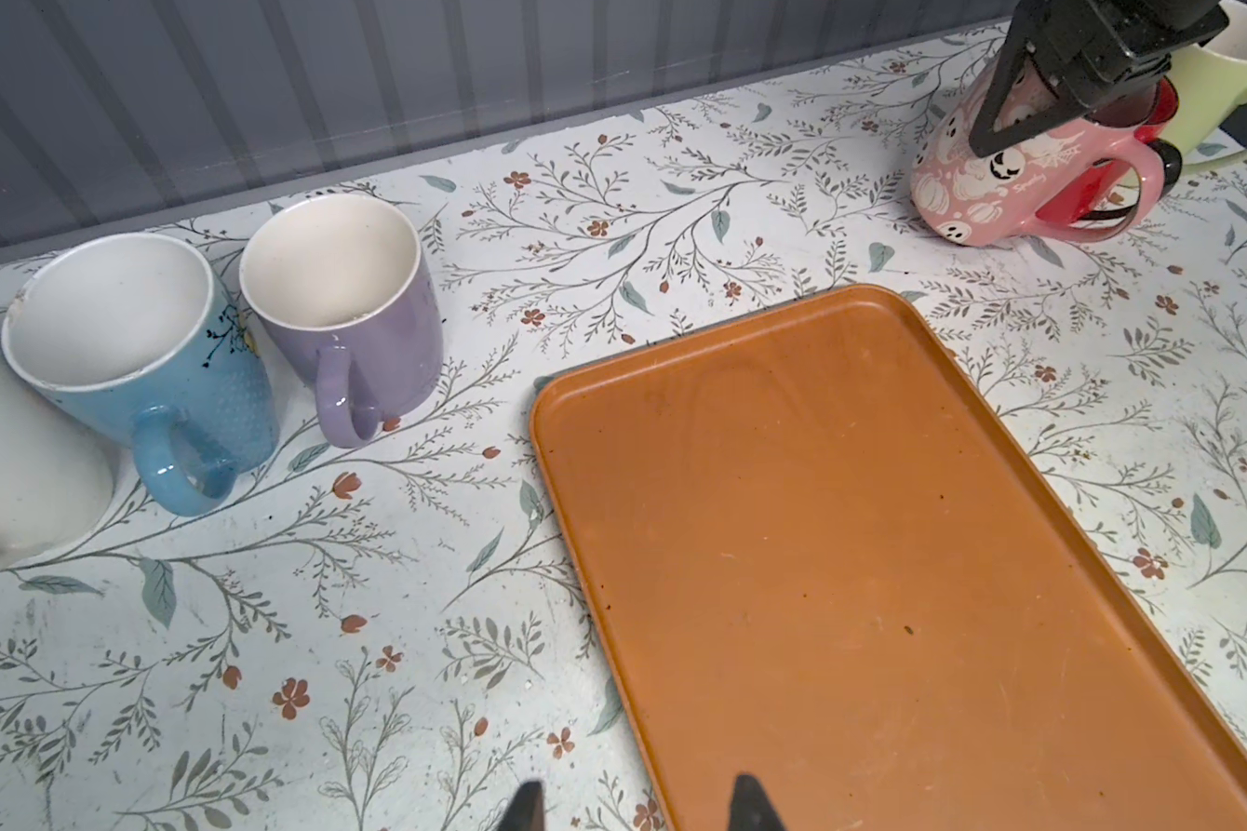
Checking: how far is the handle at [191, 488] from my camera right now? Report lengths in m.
0.263 m

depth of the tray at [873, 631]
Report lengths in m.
0.325 m

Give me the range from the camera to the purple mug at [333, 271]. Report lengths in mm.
353 mm

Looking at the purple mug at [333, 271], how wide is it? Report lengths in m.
0.080 m

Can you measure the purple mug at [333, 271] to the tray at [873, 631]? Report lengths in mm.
347 mm

